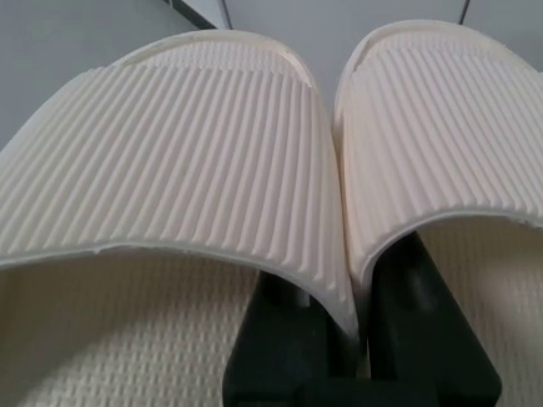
farther from camera: the point at (165, 18) than the point at (450, 36)? Return a boolean.

true

how far away is the point at (165, 18) from the point at (295, 66)
Measure in mm.

1420mm

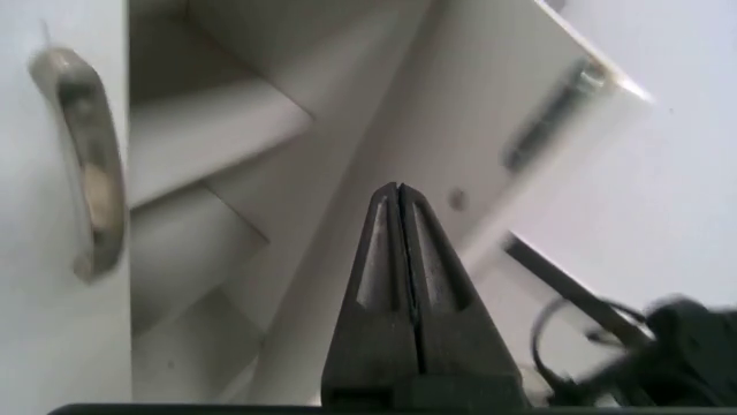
how far away is the point at (541, 241) from the point at (571, 261)
Measure in mm.

82mm

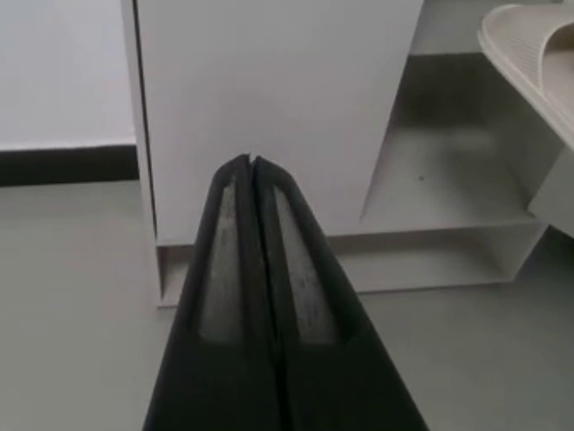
how far away is the point at (519, 180) from the point at (148, 66)
Measure in mm.

573mm

